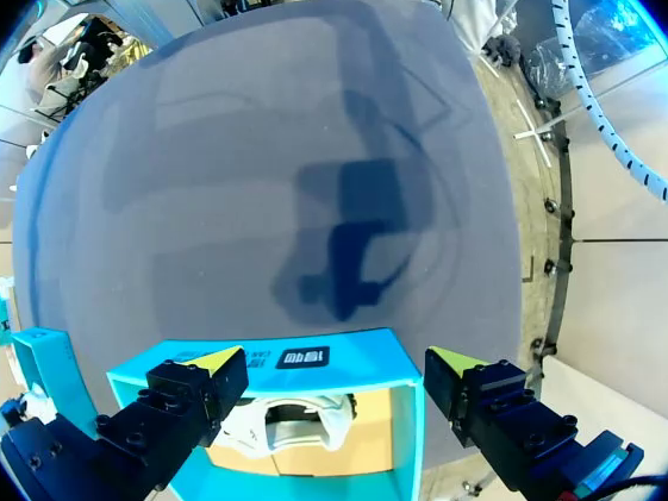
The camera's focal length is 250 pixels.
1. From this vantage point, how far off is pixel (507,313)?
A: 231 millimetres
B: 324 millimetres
B
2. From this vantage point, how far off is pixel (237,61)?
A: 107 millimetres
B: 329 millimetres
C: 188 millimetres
B
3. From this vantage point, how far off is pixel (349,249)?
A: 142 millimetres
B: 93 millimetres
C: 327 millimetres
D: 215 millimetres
C
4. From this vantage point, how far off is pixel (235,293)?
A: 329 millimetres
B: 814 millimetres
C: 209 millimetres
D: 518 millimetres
A
